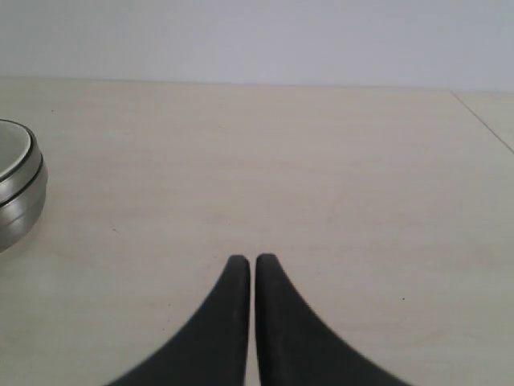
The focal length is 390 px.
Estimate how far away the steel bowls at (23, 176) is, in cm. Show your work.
Physical size ≈ 9.5 cm
Edges: (23, 125), (23, 236)
Apparent size = 236 - 125 = 111 px
Depth = focal length × physical size / apparent size = 390 × 9.5 / 111 = 33.4 cm
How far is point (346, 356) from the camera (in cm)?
6.8
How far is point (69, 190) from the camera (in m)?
0.409
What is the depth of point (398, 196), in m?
0.427
